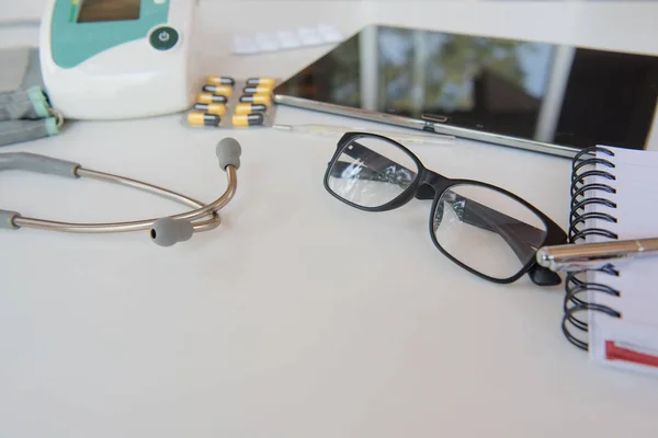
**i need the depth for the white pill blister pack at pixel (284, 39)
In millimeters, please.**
642

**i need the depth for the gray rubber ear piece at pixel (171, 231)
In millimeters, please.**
430

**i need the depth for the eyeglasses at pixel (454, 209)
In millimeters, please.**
460

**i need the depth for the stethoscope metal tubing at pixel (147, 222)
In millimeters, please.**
444

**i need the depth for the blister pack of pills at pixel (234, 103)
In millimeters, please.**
569

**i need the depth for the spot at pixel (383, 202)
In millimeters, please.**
475

